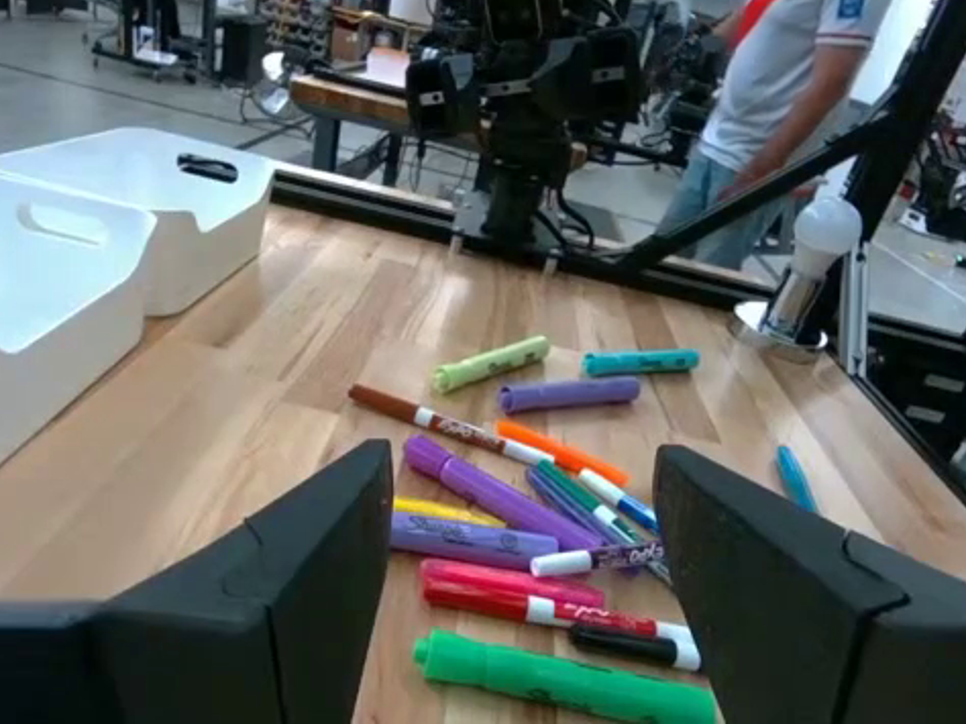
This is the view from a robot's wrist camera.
In the image, the sideways direction away from the purple marker at pixel x=435, y=461 for the gripper is right.
The vertical direction in the picture that takes the green marker at pixel x=528, y=349 to the red marker at pixel x=506, y=604 is down.
In distance from the camera, the red marker at pixel x=506, y=604 compared with the green marker at pixel x=528, y=349 is closer.
In this shot, the vertical image direction of the green marker at pixel x=528, y=349 with respect to the purple marker at pixel x=435, y=461 is up.
